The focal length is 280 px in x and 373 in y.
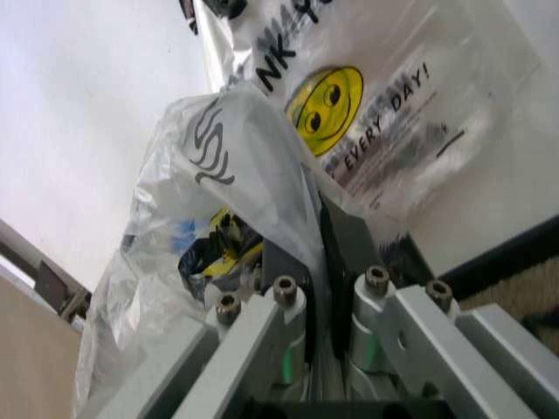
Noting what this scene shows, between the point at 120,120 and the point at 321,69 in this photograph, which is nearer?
the point at 321,69

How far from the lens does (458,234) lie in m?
0.433

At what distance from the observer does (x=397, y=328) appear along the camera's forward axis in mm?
76

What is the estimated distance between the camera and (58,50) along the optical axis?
1.499 feet

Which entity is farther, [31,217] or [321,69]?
[31,217]

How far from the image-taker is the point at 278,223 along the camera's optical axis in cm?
10.8

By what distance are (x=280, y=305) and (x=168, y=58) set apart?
0.416 metres

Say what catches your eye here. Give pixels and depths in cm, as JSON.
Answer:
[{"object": "garbage bag", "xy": [236, 158], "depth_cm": 13.1}]

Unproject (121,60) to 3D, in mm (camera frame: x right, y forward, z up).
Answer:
(-240, 440, 175)

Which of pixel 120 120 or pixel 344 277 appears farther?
pixel 120 120

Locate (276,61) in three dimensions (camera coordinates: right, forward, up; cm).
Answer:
(0.0, 36.5, 14.4)

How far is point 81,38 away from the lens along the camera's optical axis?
1.434 ft

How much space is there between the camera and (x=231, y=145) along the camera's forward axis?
5.38 inches

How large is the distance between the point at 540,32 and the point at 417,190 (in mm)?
171

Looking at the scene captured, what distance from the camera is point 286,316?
85mm

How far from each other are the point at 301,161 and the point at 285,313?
0.061m

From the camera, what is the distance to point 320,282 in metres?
0.102

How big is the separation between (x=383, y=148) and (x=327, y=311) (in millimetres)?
313
